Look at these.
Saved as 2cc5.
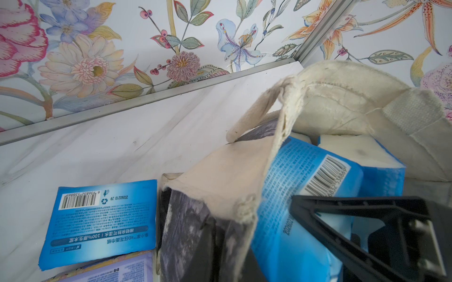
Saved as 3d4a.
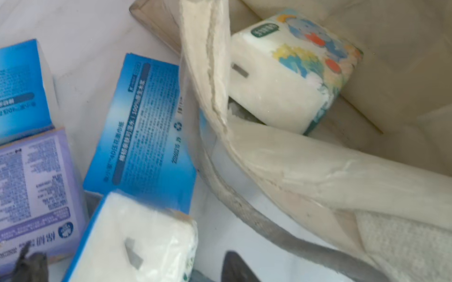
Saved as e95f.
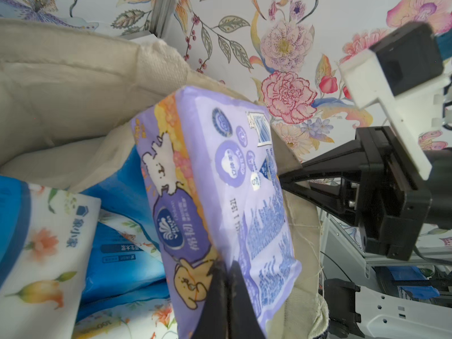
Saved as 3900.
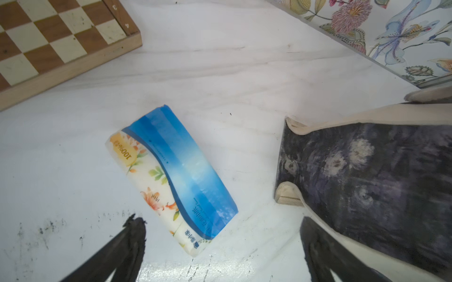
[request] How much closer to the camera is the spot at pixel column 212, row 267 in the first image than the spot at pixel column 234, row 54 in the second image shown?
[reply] 0.210 m.
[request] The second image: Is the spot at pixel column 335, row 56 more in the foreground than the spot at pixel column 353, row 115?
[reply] Yes.
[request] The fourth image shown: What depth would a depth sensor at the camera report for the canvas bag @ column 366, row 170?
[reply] 0.186 m.
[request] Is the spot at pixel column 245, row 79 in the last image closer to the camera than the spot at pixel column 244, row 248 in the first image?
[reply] No.
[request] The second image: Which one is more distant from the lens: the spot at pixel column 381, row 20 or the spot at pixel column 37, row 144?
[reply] The spot at pixel column 381, row 20.
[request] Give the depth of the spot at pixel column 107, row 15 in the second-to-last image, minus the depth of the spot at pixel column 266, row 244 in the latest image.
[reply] 0.178 m.
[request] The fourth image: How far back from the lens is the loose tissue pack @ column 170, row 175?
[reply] 0.153 m.
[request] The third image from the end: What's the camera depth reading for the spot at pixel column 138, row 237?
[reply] 0.186 m.
